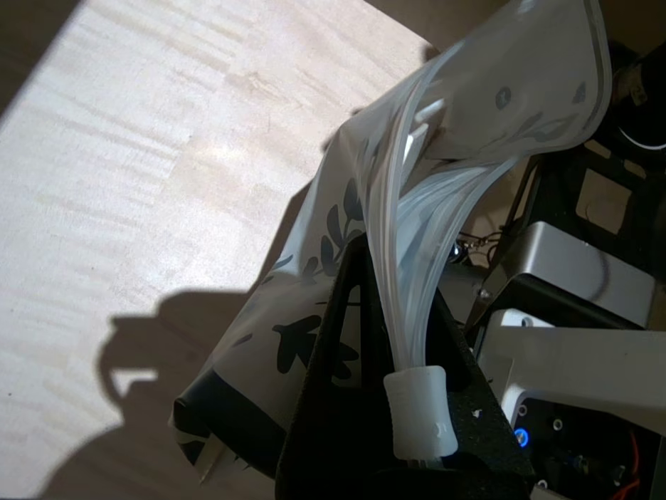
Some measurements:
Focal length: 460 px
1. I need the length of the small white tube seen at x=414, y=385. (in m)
0.012
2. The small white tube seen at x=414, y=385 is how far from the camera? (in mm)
64
